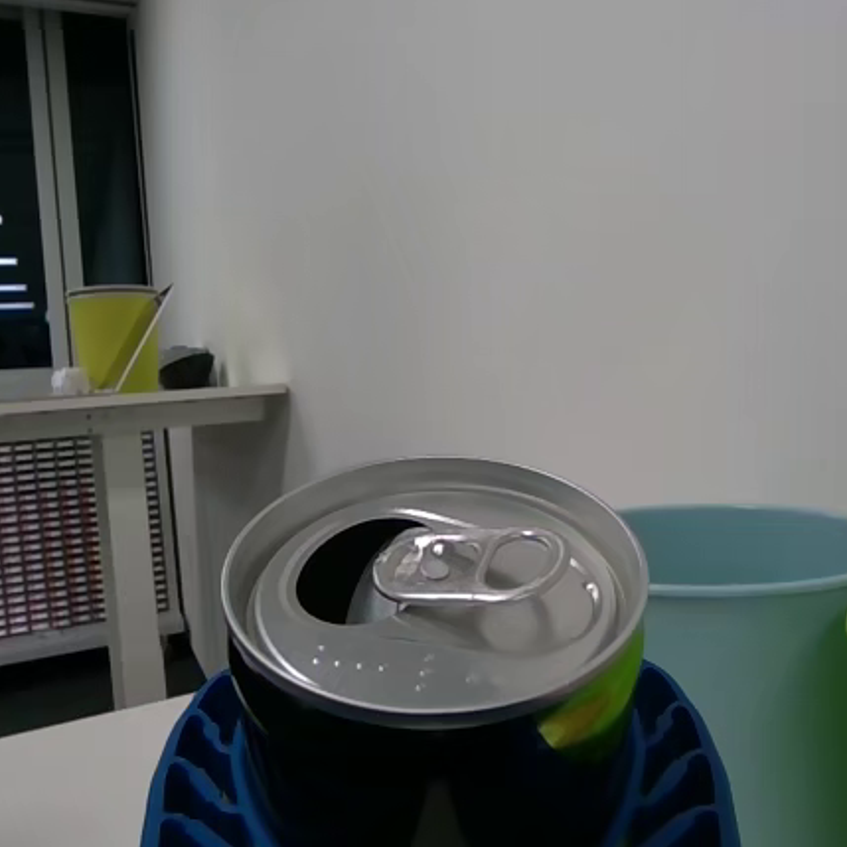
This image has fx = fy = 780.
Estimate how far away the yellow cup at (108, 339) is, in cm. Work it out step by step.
Actual size ≈ 17.3 cm
Opposite edges: (74, 339), (156, 339)
Size in the image = 156 − 74 = 82 px
Depth = focal length × actual size ÷ size in the image = 780 × 17.3 ÷ 82 = 164.6 cm
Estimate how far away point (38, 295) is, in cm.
331.0
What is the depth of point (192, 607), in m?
2.884
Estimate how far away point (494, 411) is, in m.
0.799
